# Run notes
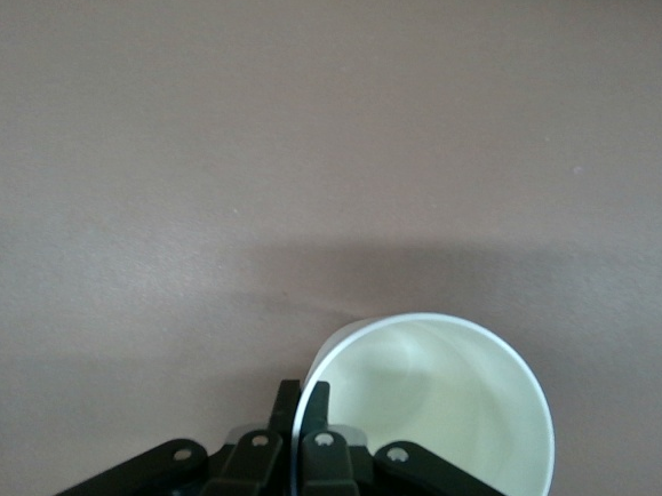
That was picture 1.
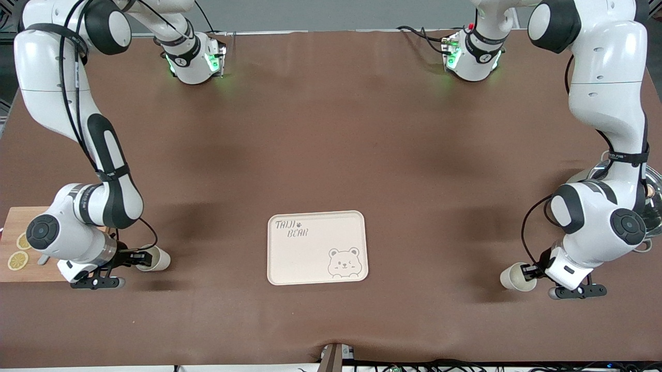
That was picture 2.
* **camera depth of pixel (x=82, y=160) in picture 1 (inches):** 8.5
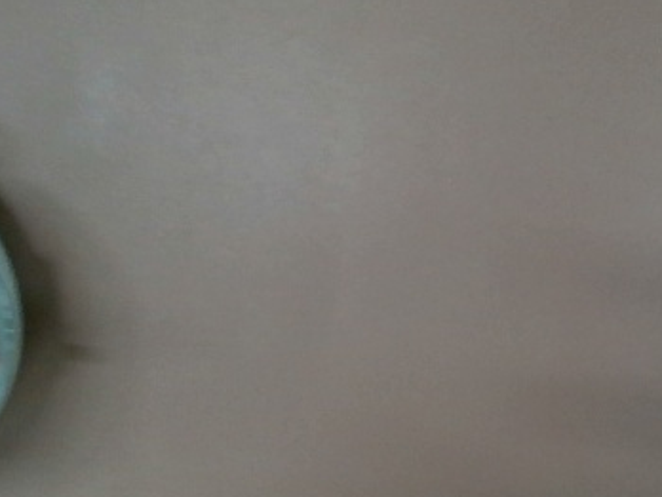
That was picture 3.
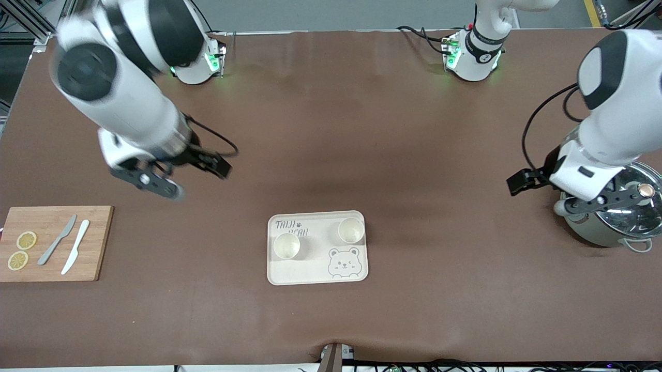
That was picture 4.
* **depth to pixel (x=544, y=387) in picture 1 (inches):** 8.7
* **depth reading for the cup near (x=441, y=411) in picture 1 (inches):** 7.7
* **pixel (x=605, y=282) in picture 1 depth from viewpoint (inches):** 8.9
